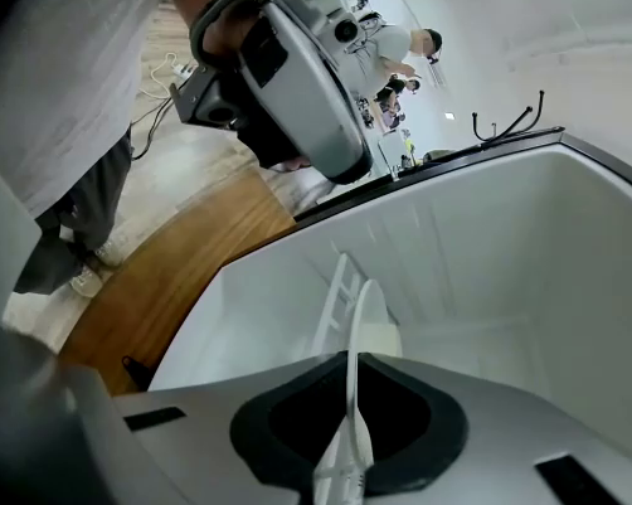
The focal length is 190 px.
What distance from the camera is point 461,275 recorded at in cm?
15.8

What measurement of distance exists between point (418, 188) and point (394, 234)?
49 millimetres

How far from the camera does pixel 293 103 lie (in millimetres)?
78

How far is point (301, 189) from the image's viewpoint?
2.12m

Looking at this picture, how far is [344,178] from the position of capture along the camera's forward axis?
0.307 feet

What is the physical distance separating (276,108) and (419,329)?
28.5cm

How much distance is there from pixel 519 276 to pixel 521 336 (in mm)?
98

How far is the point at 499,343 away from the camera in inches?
6.35

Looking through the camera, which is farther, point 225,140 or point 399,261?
point 225,140

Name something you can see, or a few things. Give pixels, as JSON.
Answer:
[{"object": "white wire rack", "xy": [331, 292]}, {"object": "plate", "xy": [359, 312]}]

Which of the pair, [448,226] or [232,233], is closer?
[448,226]

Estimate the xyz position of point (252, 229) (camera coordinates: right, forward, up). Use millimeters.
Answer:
(-163, 488, 57)

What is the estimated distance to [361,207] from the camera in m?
0.17

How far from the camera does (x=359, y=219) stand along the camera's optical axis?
17.2cm

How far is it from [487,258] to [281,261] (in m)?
0.23

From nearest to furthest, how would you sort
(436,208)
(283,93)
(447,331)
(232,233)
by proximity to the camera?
1. (283,93)
2. (436,208)
3. (447,331)
4. (232,233)

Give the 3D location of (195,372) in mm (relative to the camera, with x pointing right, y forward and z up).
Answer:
(-214, 280, -202)

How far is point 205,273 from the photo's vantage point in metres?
0.37
